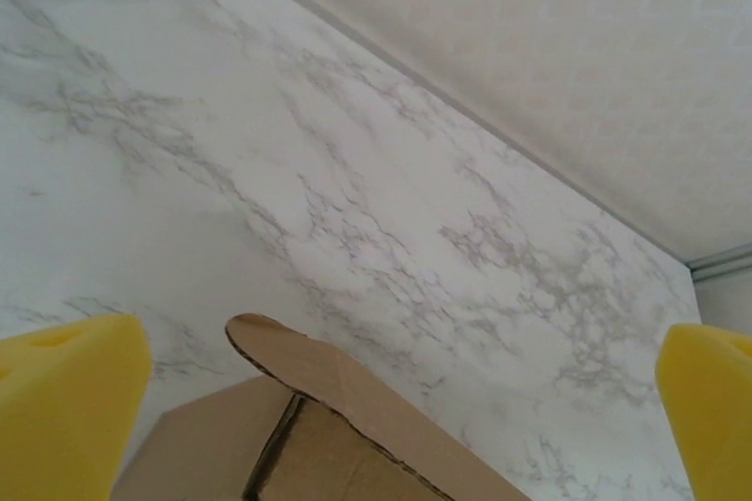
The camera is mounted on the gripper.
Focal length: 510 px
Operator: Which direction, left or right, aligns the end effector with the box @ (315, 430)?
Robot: For the box, it's left.
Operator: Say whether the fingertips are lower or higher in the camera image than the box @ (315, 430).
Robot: The fingertips are higher in the camera image.
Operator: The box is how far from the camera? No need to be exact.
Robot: That's 17 centimeters.
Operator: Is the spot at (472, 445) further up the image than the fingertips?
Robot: No.
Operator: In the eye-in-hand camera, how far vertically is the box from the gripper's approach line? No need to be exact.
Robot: Go 8 centimeters down.
